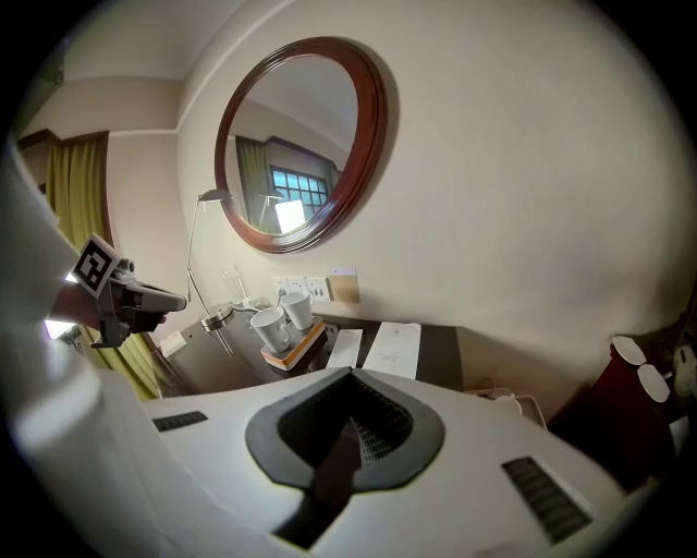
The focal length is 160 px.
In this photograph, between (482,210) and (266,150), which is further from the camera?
(266,150)

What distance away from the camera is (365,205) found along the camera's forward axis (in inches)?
15.61

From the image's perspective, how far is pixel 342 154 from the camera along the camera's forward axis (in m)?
0.357

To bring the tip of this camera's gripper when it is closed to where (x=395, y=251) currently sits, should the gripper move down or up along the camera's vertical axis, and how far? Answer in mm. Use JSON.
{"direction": "up", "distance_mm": 132}

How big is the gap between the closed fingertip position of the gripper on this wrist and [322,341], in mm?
370

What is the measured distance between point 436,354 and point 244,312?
81.0 centimetres

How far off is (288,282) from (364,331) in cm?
35.6

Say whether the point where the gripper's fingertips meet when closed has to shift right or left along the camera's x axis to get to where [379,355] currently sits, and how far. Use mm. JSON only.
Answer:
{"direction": "right", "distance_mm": 75}

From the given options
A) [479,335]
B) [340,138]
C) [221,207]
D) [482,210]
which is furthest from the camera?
[221,207]

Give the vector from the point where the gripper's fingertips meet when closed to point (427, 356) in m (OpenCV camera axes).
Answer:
(0.180, 0.116, 0.225)

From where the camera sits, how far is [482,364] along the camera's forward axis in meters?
0.402

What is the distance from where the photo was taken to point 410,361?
332 mm

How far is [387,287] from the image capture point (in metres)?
0.455

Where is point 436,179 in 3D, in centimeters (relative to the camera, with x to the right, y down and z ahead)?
(19.0, -22.8, 30.5)

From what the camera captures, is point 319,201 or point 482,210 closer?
point 482,210

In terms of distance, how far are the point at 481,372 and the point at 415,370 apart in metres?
0.331

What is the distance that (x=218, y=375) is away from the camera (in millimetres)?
351

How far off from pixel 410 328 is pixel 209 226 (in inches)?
45.61

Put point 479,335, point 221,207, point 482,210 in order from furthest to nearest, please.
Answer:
point 221,207 > point 479,335 > point 482,210

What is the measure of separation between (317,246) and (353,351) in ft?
1.073

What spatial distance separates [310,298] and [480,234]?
55.2 cm

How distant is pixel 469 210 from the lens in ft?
0.980

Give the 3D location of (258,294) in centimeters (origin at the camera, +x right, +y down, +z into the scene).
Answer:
(-46.1, 6.5, 75.9)

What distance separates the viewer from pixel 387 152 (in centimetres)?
32.0

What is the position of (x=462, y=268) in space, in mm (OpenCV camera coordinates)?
(270, -32, 351)

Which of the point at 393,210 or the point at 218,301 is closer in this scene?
the point at 393,210

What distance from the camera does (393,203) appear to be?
36.6cm
